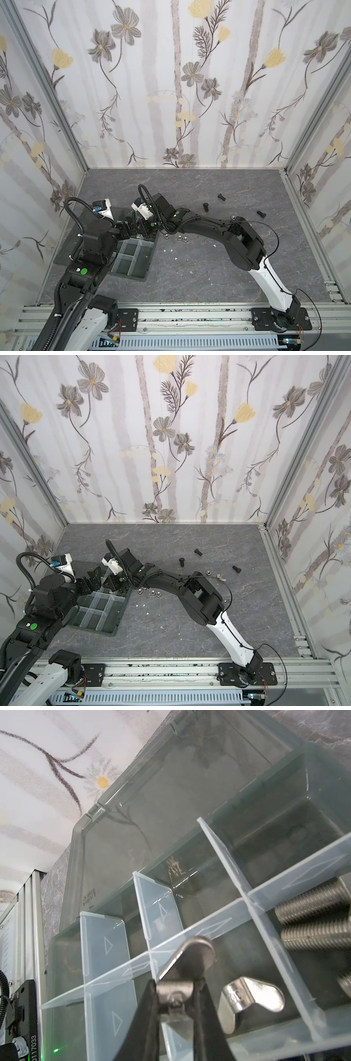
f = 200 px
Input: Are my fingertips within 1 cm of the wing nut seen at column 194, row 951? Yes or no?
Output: no
